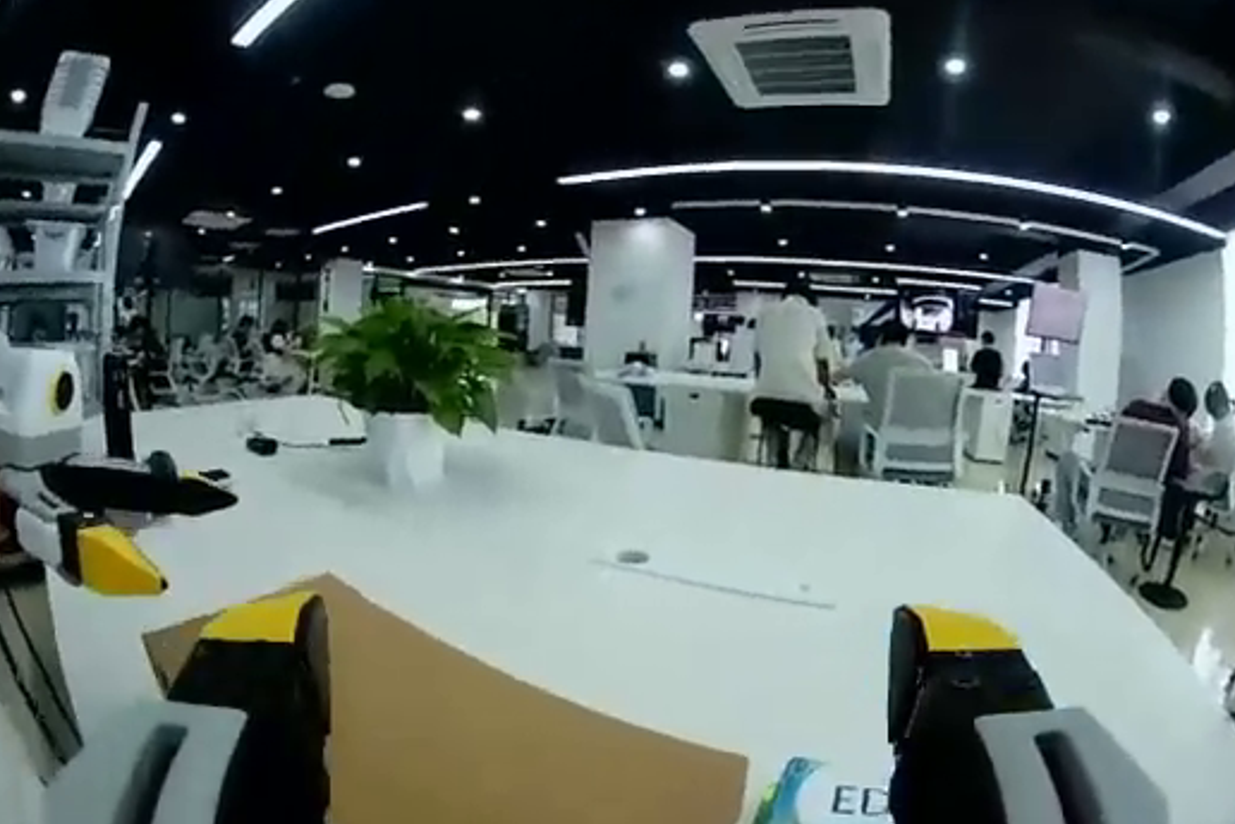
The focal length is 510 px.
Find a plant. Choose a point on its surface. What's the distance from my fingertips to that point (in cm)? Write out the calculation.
Where the fingertips would meet: pixel (633, 589), depth: about 12.8 cm
Plant: pixel (405, 360), depth: about 77.2 cm
Ahead = object depth - fingertip depth = 77.2 - 12.8 = 64.4 cm
Right of the fingertips: about -30.9 cm
Down from the fingertips: about -9.2 cm
Total distance = sqrt(ahead^2 + right^2 + down^2) = sqrt(64.4^2 + (-30.9)^2 + (-9.2)^2) = 72.0 cm
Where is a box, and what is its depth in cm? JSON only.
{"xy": [465, 750], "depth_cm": 16.8}
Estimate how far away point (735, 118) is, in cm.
325.9
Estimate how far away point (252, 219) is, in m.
4.783
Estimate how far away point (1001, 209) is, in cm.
369.1
